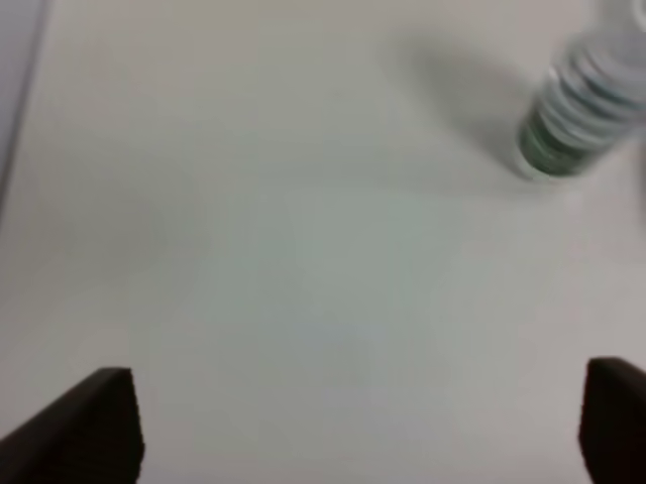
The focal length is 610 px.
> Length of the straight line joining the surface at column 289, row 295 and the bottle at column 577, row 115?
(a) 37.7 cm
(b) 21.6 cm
b
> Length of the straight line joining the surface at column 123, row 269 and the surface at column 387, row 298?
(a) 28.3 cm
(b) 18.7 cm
b
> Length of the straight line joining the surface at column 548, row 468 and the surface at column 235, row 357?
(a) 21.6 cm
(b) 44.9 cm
a
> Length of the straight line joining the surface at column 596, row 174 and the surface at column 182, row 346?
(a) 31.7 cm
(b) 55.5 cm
a
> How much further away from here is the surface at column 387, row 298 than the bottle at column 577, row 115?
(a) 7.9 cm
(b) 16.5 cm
a
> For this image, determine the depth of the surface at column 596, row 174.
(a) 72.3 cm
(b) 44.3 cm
b
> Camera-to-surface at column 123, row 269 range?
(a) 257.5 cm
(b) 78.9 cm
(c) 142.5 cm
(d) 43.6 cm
d
